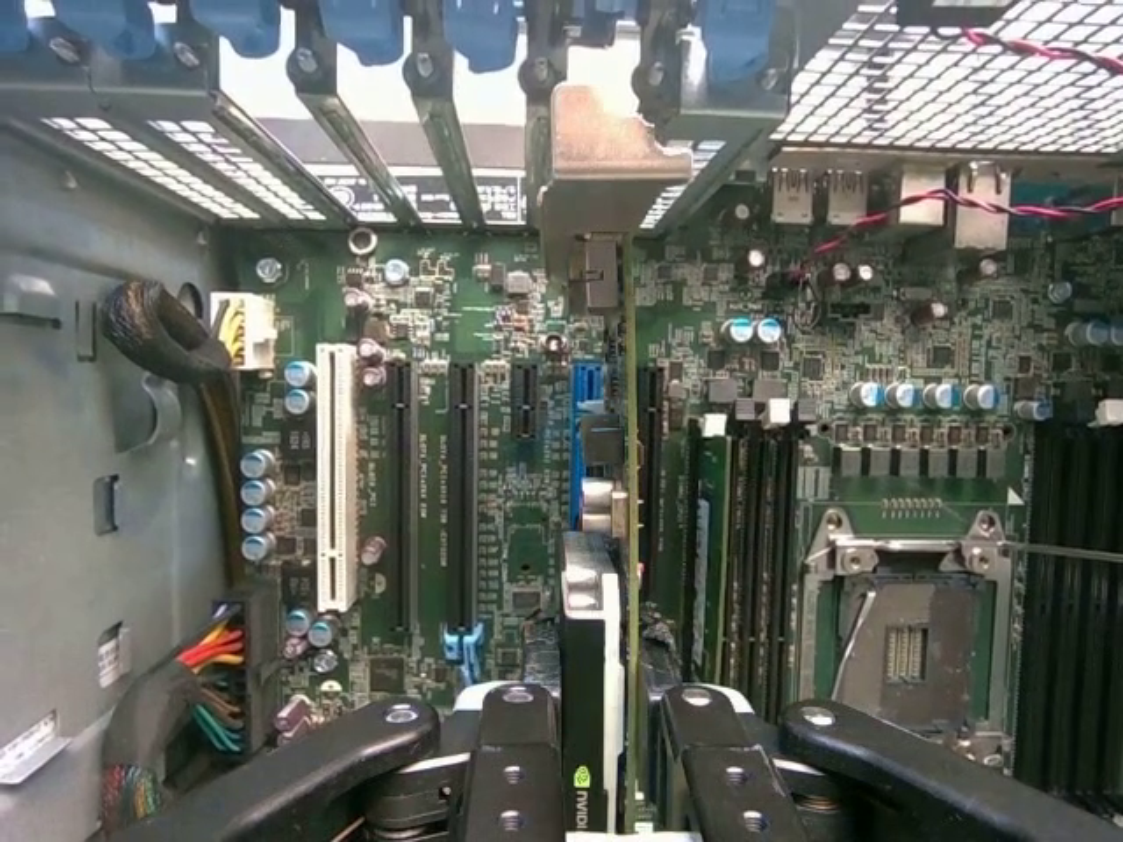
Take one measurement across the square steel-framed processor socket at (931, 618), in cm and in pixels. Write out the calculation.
Real span ≈ 7.7 cm
Endpoints: (801, 616), (1010, 620)
Span in pixels = √((1010 − 801)² + (620 − 616)²) = 209 px
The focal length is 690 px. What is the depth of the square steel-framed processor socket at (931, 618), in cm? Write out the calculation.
Distance from the camera = focal length × real span / span in pixels = 690 × 7.7 / 209 = 25.4 cm
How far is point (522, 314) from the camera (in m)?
0.231
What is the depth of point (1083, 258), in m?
0.239
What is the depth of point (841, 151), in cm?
19.9
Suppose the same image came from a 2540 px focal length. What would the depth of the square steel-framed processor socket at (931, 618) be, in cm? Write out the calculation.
Distance from the camera = focal length × real span / span in pixels = 2540 × 7.7 / 209 = 93.6 cm
